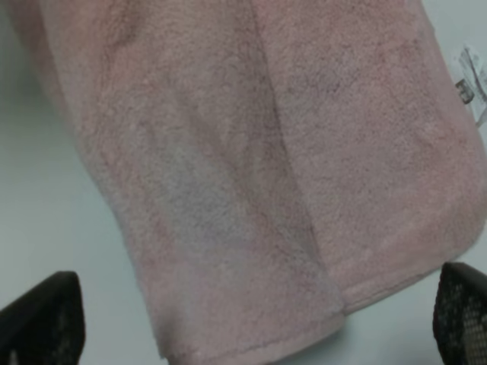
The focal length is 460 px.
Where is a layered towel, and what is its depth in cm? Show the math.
Location: (266, 168)
Edges: (103, 196), (437, 45)
Size in pixels = sqrt((437 - 103)**2 + (196 - 45)**2) = 367 px
Actual size ~ 16.0 cm
Distance from the camera = focal length * actual size / size in pixels = 460 * 16.0 / 367 = 20.1 cm
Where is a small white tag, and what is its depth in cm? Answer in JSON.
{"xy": [472, 84], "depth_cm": 21.0}
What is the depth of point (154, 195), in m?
0.181
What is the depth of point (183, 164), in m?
0.179
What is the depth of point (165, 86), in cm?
17.9
